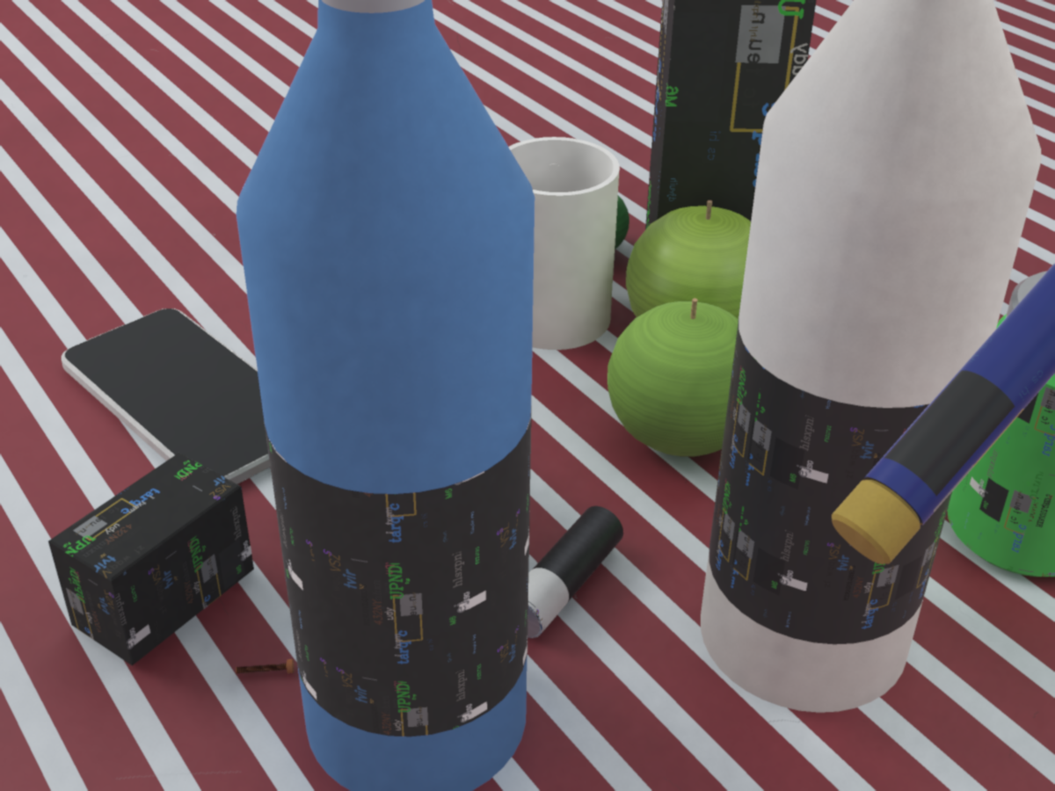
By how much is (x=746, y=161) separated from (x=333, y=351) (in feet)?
1.35

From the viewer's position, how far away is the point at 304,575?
44.6cm

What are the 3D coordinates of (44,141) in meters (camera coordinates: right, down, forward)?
(-0.338, -0.178, 0.935)

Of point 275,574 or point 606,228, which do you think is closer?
point 275,574

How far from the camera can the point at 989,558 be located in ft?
1.97

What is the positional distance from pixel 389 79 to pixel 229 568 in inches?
11.60

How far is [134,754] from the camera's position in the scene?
0.52 meters

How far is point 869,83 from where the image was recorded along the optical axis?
399 millimetres

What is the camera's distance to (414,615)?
440mm

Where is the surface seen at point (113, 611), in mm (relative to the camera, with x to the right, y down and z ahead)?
(-166, 87, 536)

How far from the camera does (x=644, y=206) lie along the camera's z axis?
870 mm

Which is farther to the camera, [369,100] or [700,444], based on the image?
[700,444]

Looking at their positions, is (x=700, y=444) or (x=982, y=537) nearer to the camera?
(x=982, y=537)

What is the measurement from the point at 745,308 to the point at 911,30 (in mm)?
114

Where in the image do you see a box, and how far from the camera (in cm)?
(153, 556), 53.8 cm

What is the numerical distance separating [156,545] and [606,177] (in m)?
0.32

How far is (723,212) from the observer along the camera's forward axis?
714mm

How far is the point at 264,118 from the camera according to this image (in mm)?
969

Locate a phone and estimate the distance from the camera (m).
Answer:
(178, 391), 0.691 m
